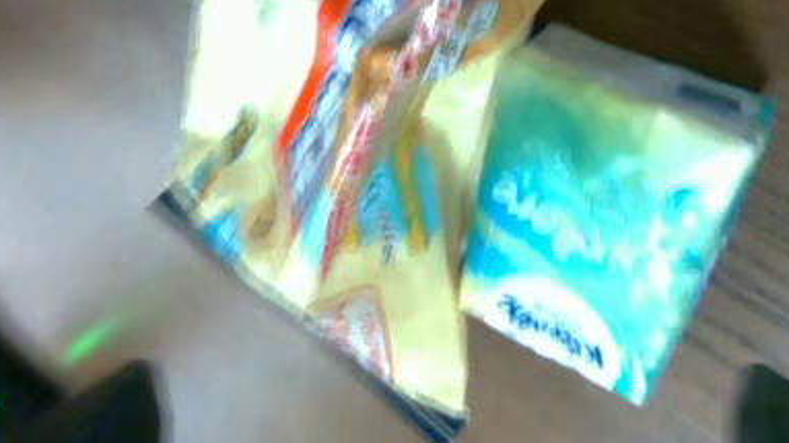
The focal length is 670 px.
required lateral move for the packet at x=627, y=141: Right
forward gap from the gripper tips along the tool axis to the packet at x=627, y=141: 4.7 centimetres
